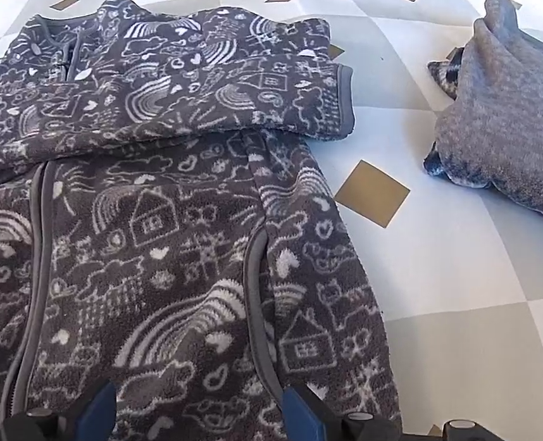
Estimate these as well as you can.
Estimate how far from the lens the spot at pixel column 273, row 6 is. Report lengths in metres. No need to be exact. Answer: 0.55 metres
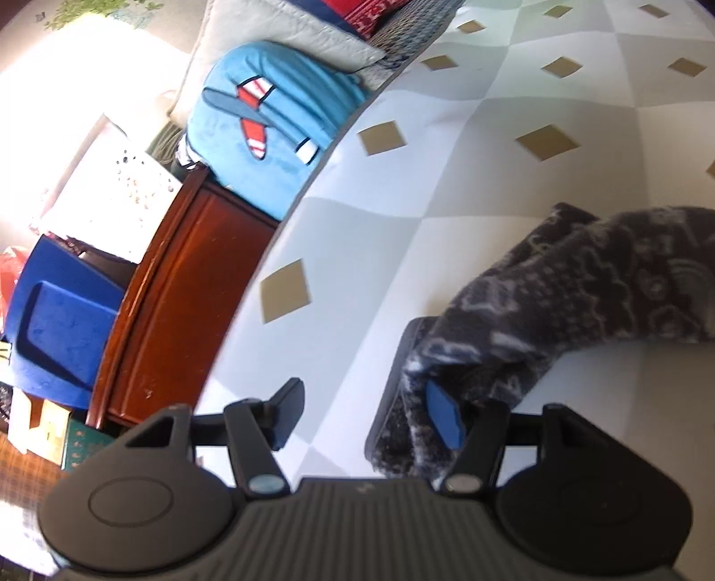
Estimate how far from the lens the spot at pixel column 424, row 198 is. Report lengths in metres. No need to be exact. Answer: 0.26 metres
